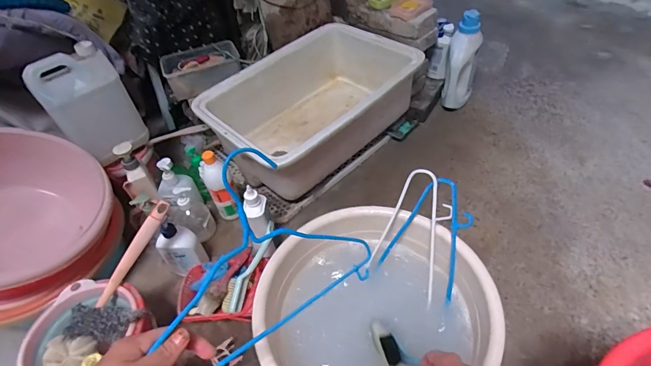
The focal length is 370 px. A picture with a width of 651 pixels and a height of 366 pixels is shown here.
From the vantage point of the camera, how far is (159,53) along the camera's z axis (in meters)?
1.16

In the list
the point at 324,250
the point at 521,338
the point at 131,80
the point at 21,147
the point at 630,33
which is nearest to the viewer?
the point at 324,250

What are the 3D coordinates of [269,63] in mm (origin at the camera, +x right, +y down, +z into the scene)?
(-169, -356, 1104)

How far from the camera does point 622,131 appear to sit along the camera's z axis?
1107 mm

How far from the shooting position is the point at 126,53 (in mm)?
1172

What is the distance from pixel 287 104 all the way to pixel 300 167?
443mm

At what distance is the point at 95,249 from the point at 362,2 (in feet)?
3.38

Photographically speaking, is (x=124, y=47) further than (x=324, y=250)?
Yes

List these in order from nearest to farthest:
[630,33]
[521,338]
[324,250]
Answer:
[324,250]
[521,338]
[630,33]

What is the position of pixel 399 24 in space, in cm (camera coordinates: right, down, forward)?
(22.0, -46.8, 108.8)

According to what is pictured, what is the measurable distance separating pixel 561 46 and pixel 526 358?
1220 mm

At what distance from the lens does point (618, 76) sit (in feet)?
4.14

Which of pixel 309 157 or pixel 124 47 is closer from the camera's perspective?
pixel 309 157

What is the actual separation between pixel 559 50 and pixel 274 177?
123.3 cm

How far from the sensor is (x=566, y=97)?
1.23 metres

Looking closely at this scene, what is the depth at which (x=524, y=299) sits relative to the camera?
79.5 cm

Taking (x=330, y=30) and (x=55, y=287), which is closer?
(x=55, y=287)

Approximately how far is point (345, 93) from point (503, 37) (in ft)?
2.34

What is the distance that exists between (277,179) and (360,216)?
31.4 cm

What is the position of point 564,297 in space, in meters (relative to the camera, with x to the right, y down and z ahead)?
(0.510, 0.245, 0.789)

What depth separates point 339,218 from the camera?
62.7cm

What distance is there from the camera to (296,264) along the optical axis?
0.61 meters

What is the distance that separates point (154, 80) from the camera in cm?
119.9
